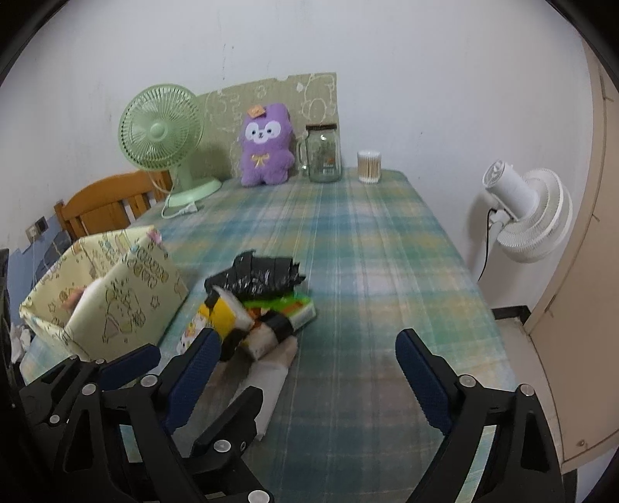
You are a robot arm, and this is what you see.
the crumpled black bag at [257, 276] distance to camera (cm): 21.2
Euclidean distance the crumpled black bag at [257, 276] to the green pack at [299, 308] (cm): 4.8
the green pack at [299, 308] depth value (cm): 20.0
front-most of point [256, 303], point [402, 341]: point [402, 341]
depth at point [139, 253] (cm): 18.6
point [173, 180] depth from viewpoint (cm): 67.7
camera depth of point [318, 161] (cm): 50.4
